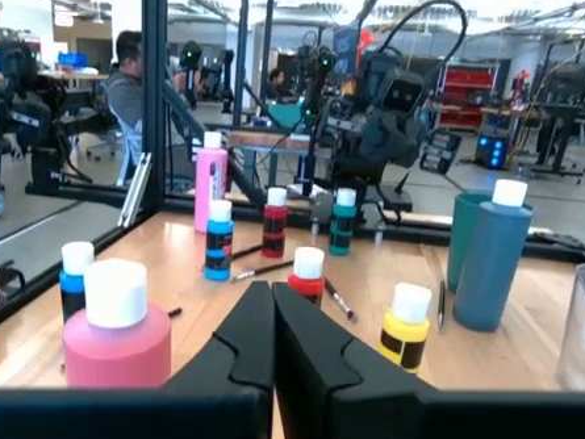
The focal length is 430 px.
(1) How far is the yellow bottle at (406, 327) laterally from where the fingertips are in mm?
Solution: right 122 millimeters
(2) Vertically, in the tool's frame, how far is it from the tool tip's line to the yellow bottle at (406, 327) in mm?
Solution: down 132 millimeters
(3) Relative to my gripper, is the white cap at (113, 276) on the left or the right?
Solution: left
(4) Fingertips: closer than 200 millimeters to the blue bottle at (502, 222)?
Solution: no
(5) How far ahead of your fingertips is the white cap at (113, 276), counting only the way the gripper faces in mm?
Solution: 73 millimeters
(6) How far must I push the gripper forward so the fingertips line up with the yellow bottle at (406, 327) in mm?
Solution: 184 millimeters
